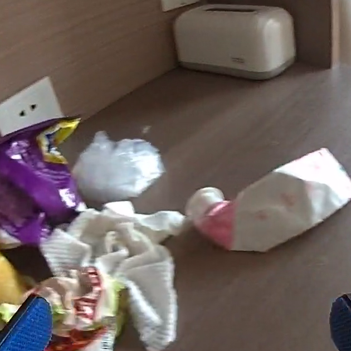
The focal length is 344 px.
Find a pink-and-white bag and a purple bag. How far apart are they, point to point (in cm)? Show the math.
Pink-and-white bag: at (289, 204), depth ≈ 23.3 cm
Purple bag: at (20, 184), depth ≈ 23.3 cm
Gap across the image ≈ 19.6 cm
Depth gap = 23.3 − 23.3 = 0.0 cm
Straight-line distance = √(gap across the image² + depth gap²) = √(19.6² + 0.0²) = 19.6 cm
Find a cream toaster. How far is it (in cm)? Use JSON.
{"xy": [234, 42], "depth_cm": 43.1}
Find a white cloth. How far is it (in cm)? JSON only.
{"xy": [124, 262], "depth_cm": 22.9}
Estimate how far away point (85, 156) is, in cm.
28.0
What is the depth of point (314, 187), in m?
0.235
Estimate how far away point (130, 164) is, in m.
0.286
